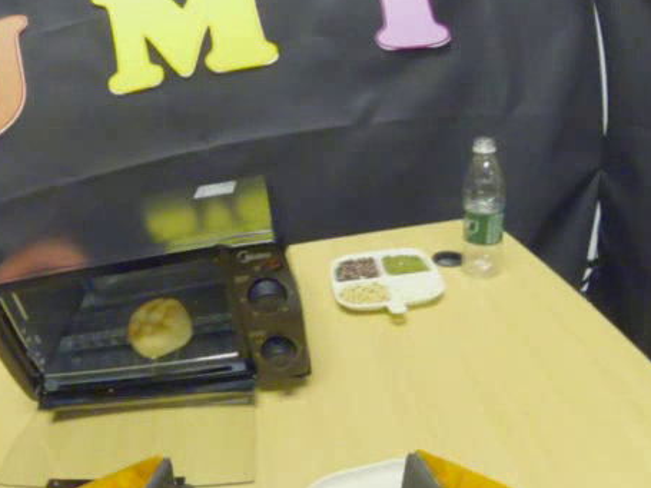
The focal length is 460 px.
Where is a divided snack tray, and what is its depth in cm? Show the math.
Position in the image: (382, 279)
Edge pixels: (332, 287), (442, 277)
Size in pixels = √((442 − 332)² + (287 − 277)²) = 110 px
True size ≈ 15.9 cm
Depth = focal length × true size ÷ size in pixels = 460 × 15.9 ÷ 110 = 66.5 cm
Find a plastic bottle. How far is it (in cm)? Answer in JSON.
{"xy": [484, 186], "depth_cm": 57.2}
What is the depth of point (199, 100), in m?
0.848
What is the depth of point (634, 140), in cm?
76.5
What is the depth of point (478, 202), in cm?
58.1
